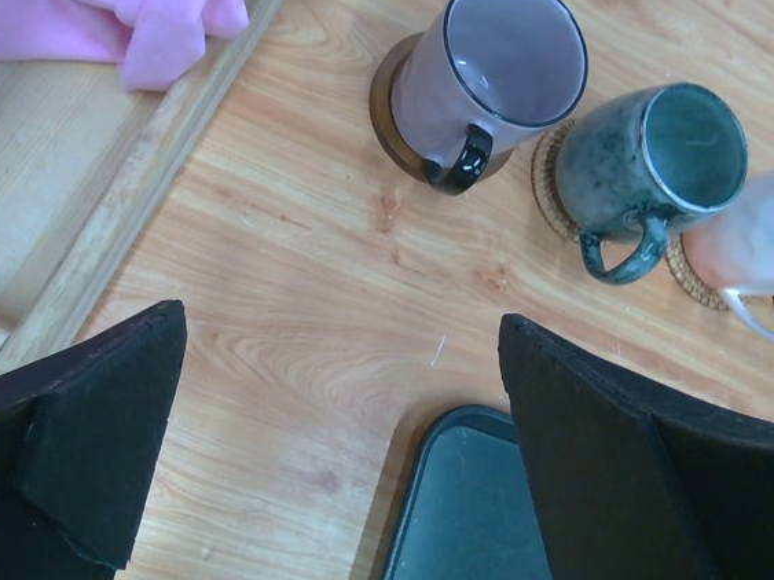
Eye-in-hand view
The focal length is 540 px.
The tan woven coaster seen at (546, 150) is how far from the dark handle seen at (454, 180)? Report lengths in cm. Round it. Just the number. Answer: 14
How much jaw opening does the mauve cup seen at (494, 74) require? Report lengths in cm. Round it. Just the number. Answer: 8
Distance of the dark handle seen at (454, 180) from the lens? Report lengths in cm. Round it. Just the number. Answer: 28
